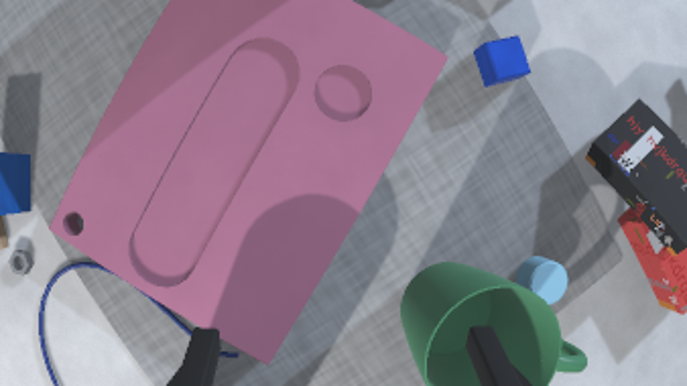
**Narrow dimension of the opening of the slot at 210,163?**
2in

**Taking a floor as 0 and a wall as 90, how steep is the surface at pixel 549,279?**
0°

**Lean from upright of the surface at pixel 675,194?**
61°

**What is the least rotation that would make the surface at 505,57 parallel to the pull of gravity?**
89°

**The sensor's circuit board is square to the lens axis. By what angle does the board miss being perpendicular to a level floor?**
86°

